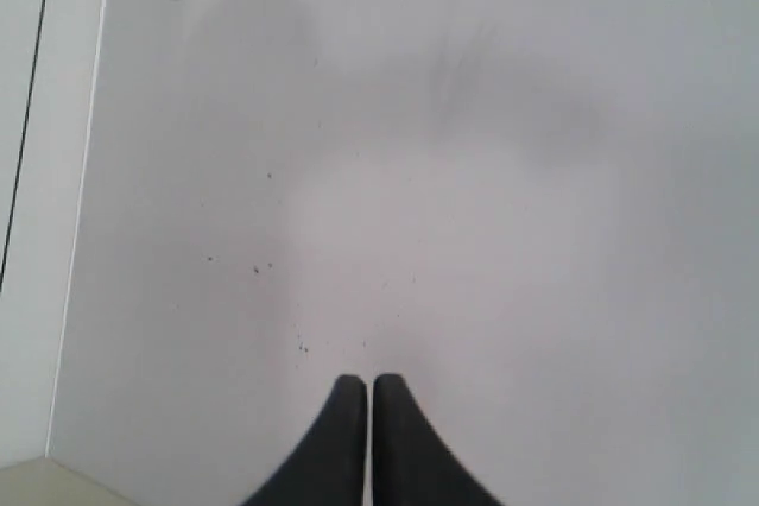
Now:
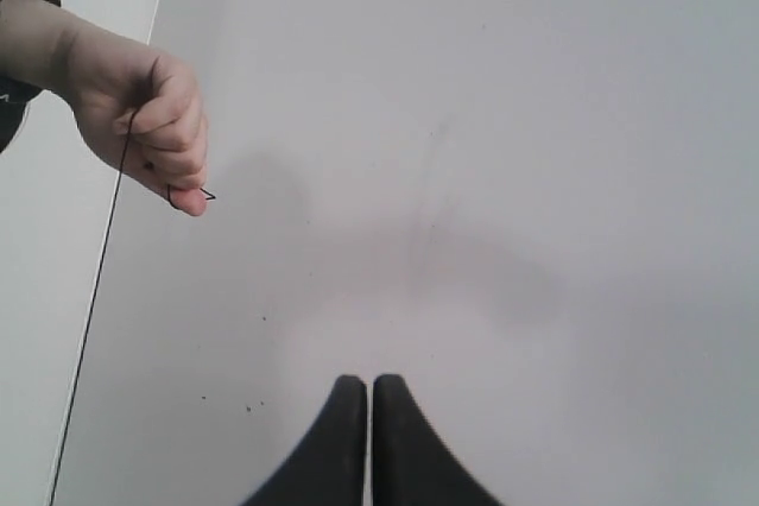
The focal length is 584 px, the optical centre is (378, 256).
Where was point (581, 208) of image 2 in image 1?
[629, 47]
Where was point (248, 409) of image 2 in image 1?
[256, 271]
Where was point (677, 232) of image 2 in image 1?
[742, 73]
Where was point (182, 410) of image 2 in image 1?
[186, 275]
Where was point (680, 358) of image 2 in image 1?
[728, 219]
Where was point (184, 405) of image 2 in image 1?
[188, 270]
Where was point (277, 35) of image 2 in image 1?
out of view
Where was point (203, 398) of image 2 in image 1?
[207, 263]
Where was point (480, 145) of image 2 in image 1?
out of view
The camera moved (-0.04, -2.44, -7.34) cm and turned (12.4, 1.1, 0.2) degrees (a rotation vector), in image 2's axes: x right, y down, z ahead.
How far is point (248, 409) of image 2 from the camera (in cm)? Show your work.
In image 1: (256, 271)
Lens distortion: small
With the camera's turn undone = (256, 271) rotated by (-12.4, -1.1, -0.2) degrees = (241, 401)
Shift in y = 401 - 409 = -8 px, too small to triangulate
Depth by eye ~ 93.5 cm
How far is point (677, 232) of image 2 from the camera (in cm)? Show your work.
In image 1: (742, 73)
Lens distortion: small
With the camera's turn undone = (742, 73) rotated by (-12.4, -1.1, -0.2) degrees = (711, 205)
Shift in x = 711 - 677 = 34 px
Pixels from centre = 711 - 378 = 333 px
Depth = (focal length * move right - pixels from centre * move ahead) / shift = (584 * (-0.04) - 333 * (-7.34)) / 34 = (-23.36 - (-2444.22)) / 34 = 2420.86 / 34 = 71.2 cm
